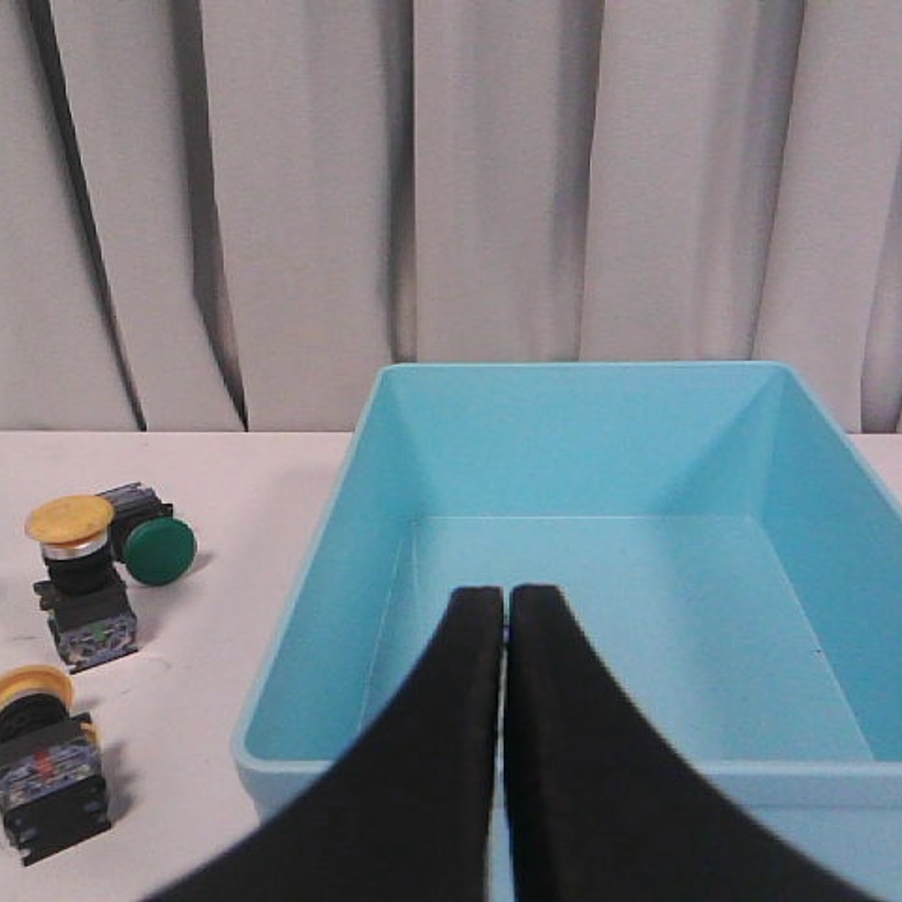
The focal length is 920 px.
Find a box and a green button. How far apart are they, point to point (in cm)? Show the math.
Box: pixel (745, 574), depth ≈ 51.8 cm
Green button: pixel (160, 549), depth ≈ 51.0 cm
Offset in the image plane ≈ 32.3 cm
Depth offset = 51.8 - 51.0 = 0.8 cm
Total distance = √(offset in the image plane² + depth offset²) = √(32.3² + 0.8²) = 32.3 cm
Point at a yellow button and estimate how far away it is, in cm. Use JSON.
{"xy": [72, 517], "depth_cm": 43.0}
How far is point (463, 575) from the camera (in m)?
0.518
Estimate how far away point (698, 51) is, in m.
0.544
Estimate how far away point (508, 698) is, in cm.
9.6
